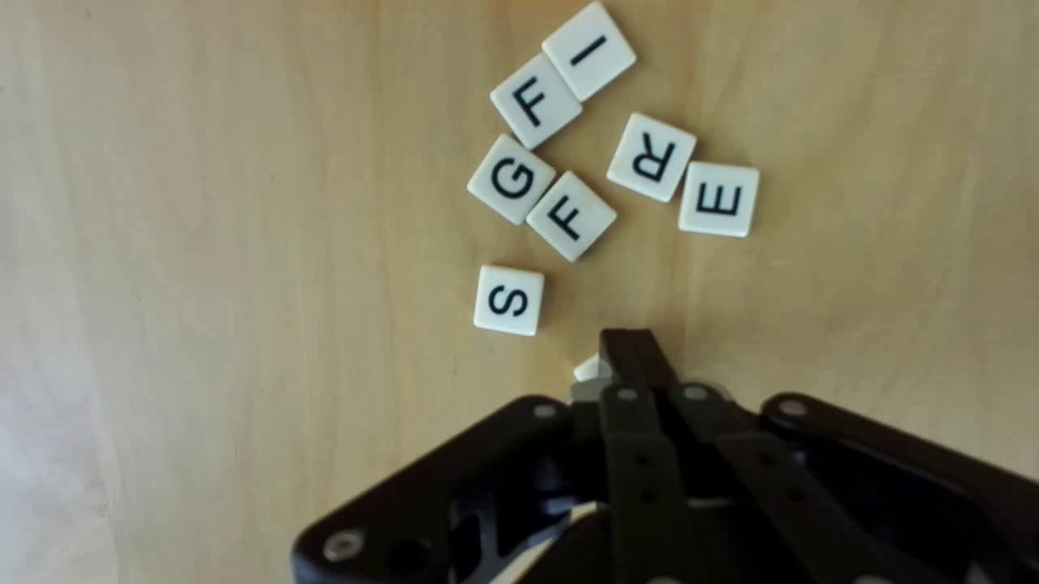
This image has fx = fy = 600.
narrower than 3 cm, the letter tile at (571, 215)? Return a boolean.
True
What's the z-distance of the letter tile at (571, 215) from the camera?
~17 cm
